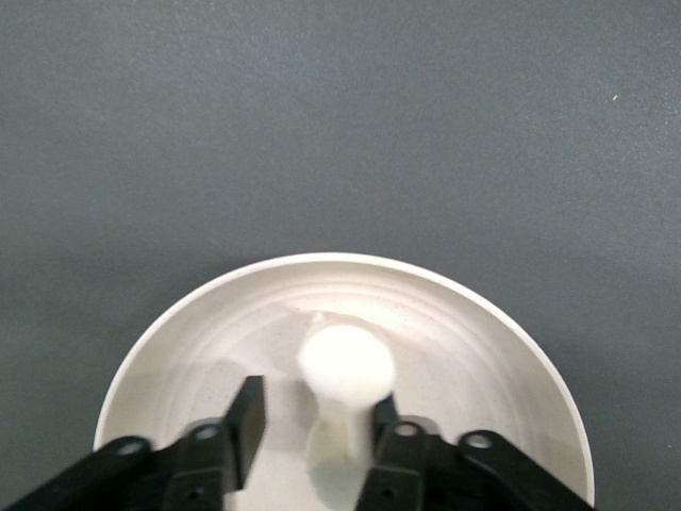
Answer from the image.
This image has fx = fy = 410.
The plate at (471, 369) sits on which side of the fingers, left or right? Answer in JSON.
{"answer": "right"}
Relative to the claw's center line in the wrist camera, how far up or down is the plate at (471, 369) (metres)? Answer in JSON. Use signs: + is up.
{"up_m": 0.016}
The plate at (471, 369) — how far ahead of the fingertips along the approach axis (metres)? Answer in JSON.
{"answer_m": 0.009}
